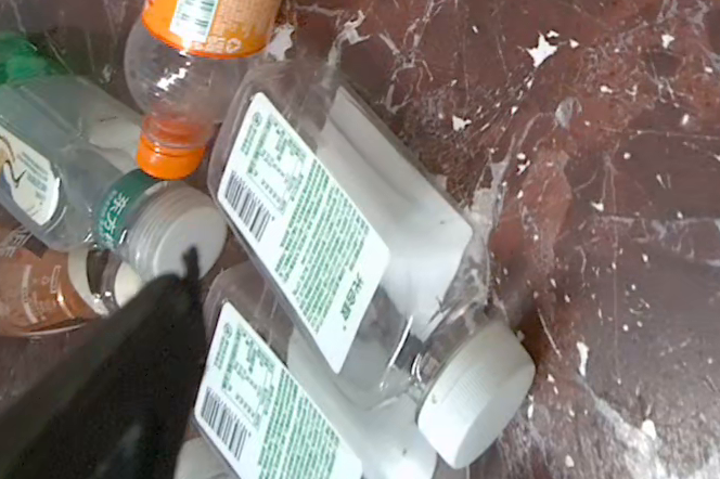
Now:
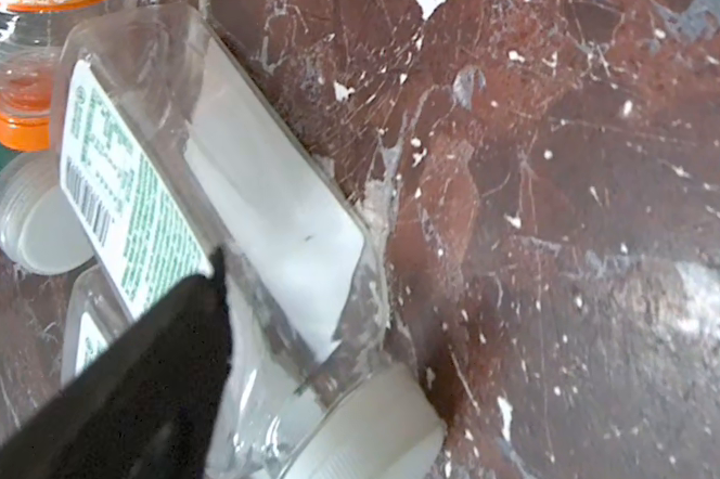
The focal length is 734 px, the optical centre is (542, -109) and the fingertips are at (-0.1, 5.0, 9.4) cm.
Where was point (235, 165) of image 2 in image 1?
[369, 179]
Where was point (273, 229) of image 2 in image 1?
[398, 229]
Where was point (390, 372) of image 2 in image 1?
[492, 327]
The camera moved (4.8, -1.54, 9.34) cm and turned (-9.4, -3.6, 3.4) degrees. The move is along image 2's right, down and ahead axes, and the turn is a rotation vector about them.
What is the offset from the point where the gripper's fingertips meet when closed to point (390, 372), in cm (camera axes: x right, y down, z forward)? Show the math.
Same point in image 1: (492, 327)
Lens distortion: small
Corrected for the turn = (492, 327) rotated by (9.4, 3.6, -3.4) degrees = (561, 178)
Shift in y = 178 - 372 = -194 px
Pixels from centre = 178 - (-109) = 287 px
Depth = (focal length * move down - pixels from centre * move ahead) / shift = (734 * (-1.54) - 287 * 9.34) / (-194) = (-1130.36 - 2680.58) / (-194) = -3810.94 / (-194) = 19.6 cm
Right of the camera ≈ -4.0 cm
Down from the camera ≈ 12.0 cm
From the fingertips = (right, down, depth) - fingertips = (-4.0, 12.0, 19.6) - (-0.1, 5.0, 9.4) = (-3.9, 7.0, 10.2) cm
Between the fingers? no
